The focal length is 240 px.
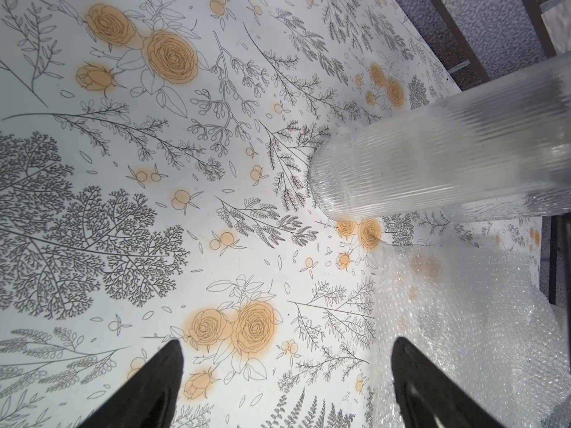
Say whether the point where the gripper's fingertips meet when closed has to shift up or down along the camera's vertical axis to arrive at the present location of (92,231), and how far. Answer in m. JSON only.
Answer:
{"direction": "up", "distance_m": 0.039}

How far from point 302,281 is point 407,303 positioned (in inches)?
6.86

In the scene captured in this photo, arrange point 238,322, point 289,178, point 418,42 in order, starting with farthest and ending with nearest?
point 418,42
point 289,178
point 238,322

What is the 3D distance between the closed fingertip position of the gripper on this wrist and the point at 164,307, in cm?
12.0

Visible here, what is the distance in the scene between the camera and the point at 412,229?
1.129 ft

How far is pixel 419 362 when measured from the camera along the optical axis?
0.261 ft

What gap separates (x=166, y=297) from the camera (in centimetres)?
17.7

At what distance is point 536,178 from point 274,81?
21.1cm

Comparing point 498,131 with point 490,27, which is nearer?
point 498,131

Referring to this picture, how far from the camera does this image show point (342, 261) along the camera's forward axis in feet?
0.89

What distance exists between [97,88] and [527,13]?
56.1 cm

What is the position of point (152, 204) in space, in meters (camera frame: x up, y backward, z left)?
(0.007, -0.176, 0.097)

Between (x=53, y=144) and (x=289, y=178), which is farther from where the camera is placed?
(x=289, y=178)

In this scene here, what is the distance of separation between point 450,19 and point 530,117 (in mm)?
380

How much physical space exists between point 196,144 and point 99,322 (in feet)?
0.44

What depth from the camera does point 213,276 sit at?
0.20 metres

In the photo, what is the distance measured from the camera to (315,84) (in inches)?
10.39

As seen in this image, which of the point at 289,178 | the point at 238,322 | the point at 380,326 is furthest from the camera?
the point at 380,326

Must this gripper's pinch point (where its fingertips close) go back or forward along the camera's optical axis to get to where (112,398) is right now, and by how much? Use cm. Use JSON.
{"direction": "back", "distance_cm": 3.0}

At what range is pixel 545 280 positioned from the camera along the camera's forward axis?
652 millimetres

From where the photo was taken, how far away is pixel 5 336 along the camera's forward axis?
0.13 m

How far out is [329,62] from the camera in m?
0.28

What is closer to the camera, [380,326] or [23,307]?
[23,307]

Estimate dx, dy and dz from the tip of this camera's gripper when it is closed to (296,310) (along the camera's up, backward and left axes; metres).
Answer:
(-0.038, -0.139, -0.011)

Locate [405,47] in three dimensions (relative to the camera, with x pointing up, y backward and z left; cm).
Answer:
(23.3, -36.1, -18.0)

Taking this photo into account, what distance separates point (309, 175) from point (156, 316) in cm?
17.8

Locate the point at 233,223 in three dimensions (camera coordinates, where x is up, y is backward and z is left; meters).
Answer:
(-0.008, -0.207, 0.045)
